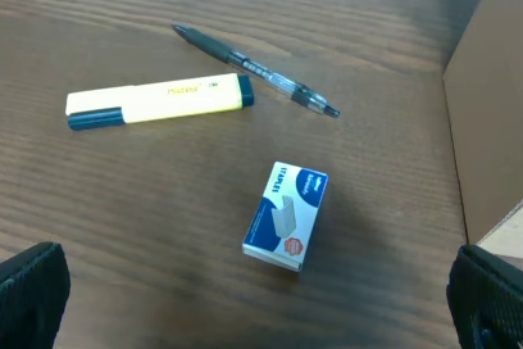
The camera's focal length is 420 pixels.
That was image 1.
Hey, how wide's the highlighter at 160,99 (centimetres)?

2.4

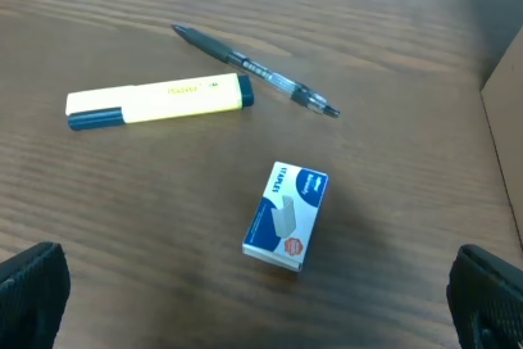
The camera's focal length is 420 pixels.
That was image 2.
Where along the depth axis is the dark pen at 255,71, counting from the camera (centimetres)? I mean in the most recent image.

29.3

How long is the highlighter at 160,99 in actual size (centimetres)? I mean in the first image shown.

11.6

